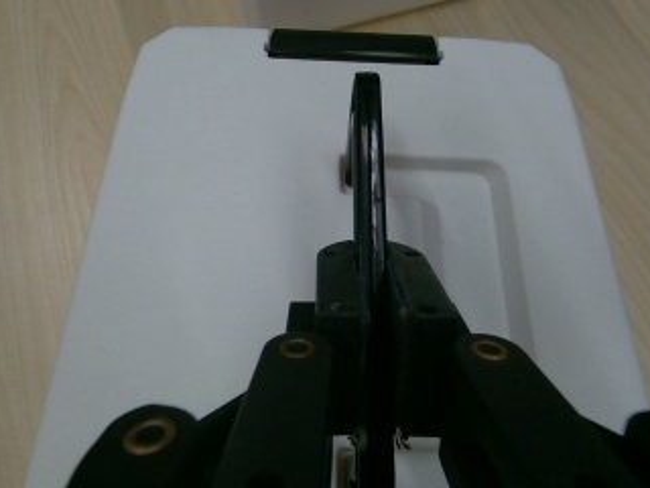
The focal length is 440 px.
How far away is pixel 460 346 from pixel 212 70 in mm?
148

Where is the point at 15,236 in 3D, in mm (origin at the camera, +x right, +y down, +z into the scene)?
(-160, -4, 225)

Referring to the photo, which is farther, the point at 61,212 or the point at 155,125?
the point at 61,212

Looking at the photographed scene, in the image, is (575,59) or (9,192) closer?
(9,192)

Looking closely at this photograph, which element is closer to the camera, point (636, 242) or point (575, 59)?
point (636, 242)

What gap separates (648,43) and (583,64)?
50 mm

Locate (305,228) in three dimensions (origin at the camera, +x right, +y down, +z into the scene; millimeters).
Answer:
(-6, -5, 142)

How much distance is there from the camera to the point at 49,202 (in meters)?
0.231

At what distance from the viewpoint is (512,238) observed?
14.3 cm

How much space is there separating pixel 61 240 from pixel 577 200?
23.4 centimetres

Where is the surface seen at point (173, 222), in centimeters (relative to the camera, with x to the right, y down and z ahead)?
(-4.9, -0.7, 14.1)

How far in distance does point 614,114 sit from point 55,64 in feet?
1.100

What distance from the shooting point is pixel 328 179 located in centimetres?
15.3

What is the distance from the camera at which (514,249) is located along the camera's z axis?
0.141m

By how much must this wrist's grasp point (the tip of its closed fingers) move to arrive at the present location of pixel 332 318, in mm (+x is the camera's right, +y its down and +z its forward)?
(-7, 6, -38)

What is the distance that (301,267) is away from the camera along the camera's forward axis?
13.4 cm

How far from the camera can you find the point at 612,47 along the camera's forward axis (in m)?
0.282

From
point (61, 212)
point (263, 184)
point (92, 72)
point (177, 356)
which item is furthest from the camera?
point (92, 72)

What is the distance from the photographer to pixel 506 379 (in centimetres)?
6.2

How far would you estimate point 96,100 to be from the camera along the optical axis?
0.252 m

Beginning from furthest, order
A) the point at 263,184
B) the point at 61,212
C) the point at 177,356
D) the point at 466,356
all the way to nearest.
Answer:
the point at 61,212
the point at 263,184
the point at 177,356
the point at 466,356

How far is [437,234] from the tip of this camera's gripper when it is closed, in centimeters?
4.7

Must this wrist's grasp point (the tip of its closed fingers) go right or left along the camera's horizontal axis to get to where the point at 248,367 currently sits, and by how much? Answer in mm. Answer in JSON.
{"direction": "left", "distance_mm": 28}

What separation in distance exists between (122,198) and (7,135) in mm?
154

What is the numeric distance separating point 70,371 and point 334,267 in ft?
0.262

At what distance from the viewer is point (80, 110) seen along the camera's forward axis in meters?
0.249

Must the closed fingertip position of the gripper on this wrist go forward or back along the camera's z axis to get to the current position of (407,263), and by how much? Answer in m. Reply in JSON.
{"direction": "back", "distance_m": 0.021}
